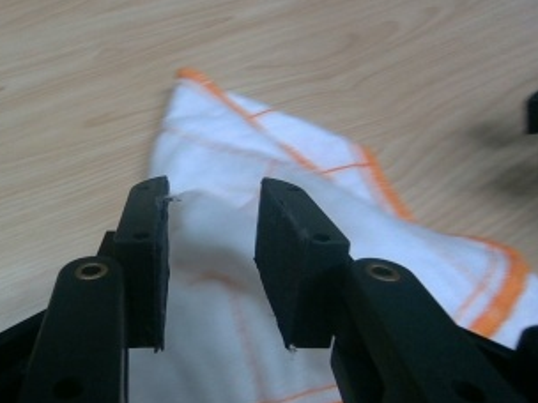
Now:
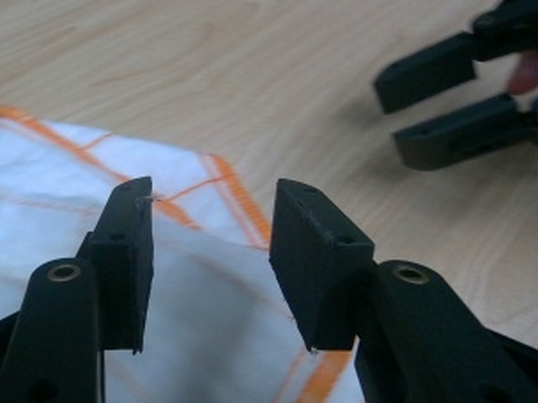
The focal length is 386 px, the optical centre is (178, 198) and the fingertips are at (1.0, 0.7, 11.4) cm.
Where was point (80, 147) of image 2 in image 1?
[249, 115]
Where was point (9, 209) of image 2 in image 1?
[199, 150]
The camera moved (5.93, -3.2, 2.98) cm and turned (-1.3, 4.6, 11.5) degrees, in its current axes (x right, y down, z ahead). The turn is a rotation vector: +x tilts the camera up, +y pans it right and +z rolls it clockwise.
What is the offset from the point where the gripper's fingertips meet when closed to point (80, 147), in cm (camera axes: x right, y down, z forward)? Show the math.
Match in image 1: (249, 115)
Lens distortion: small
Corrected for the turn = (249, 115) rotated by (1.3, -4.6, -11.5) degrees = (199, 97)
Disparity in x = 199 - 80 = 119 px
Pixels from centre = 199 - 178 = 21 px
Depth = (focal length · move right - pixels from centre · move ahead) / disparity = (386 · 5.93 - 21 · 2.98) / 119 = (2288.98 - 62.58) / 119 = 2226.4 / 119 = 18.7 cm
Right of the camera = (x - centre x) · depth / focal length = (80 - 178) · 18.7 / 386 = -4.7 cm
Down from the camera = (y - centre y) · depth / focal length = (147 - 198) · 18.7 / 386 = -2.5 cm
From the fingertips = (right, down, depth) - fingertips = (-4.7, -2.5, 18.7) - (1.0, 0.7, 11.4) = (-5.7, -3.2, 7.3) cm
Is that point where the fingertips would close? no
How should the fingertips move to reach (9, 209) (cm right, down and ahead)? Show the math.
Match in image 1: (199, 150)
Lens distortion: small
Corrected for the turn = (199, 150) rotated by (1.3, -4.6, -11.5) degrees = (157, 141)
Disparity in x = 157 - 9 = 148 px
Pixels from centre = 157 - 178 = -21 px
Depth = (focal length · move right - pixels from centre · move ahead) / disparity = (386 · 5.93 - (-21) · 2.98) / 148 = (2288.98 - (-62.58)) / 148 = 2351.56 / 148 = 15.9 cm
Right of the camera = (x - centre x) · depth / focal length = (9 - 178) · 15.9 / 386 = -7.0 cm
Down from the camera = (y - centre y) · depth / focal length = (209 - 198) · 15.9 / 386 = 0.5 cm
From the fingertips = (right, down, depth) - fingertips = (-7.0, 0.5, 15.9) - (1.0, 0.7, 11.4) = (-8.0, -0.2, 4.5) cm
Is that point where the fingertips would close? no
